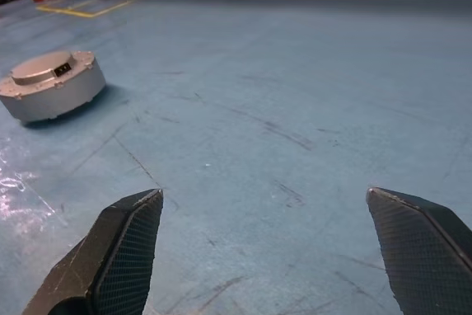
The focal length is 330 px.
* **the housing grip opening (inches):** 3.6
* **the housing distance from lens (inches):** 11.0
